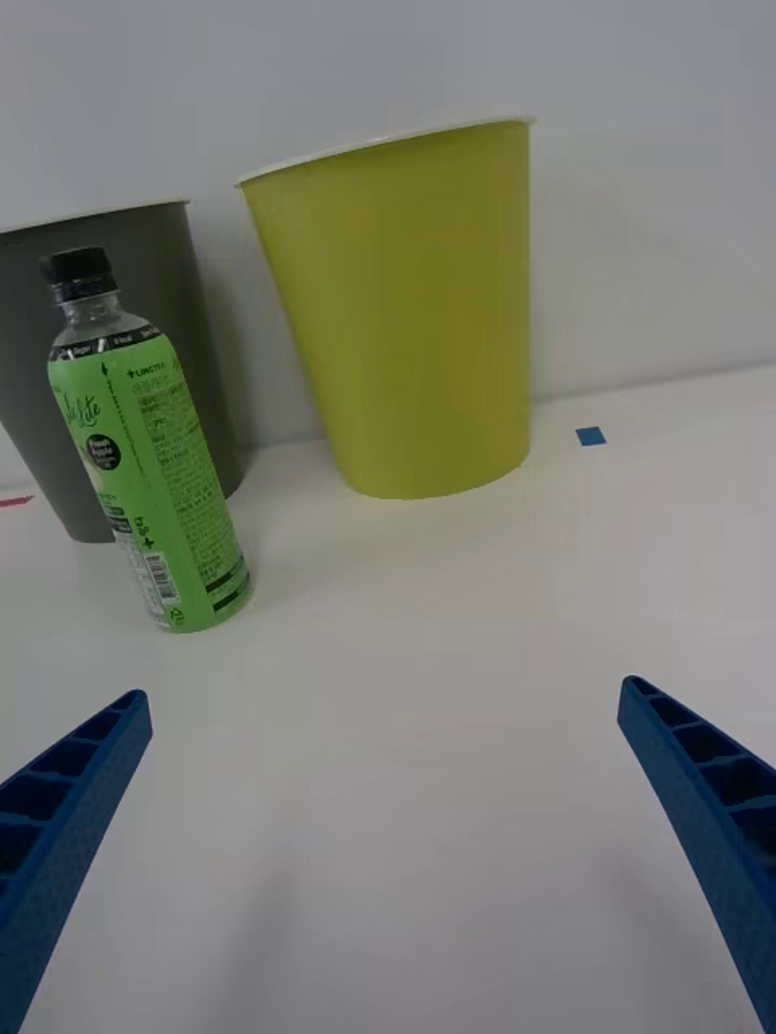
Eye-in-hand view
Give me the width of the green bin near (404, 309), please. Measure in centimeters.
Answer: approx. 17.0 cm
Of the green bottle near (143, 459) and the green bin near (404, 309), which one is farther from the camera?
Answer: the green bin
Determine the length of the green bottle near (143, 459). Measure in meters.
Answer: approx. 0.205 m
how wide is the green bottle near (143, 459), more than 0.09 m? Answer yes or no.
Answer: no
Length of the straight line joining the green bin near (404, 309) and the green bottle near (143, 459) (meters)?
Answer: approx. 0.189 m
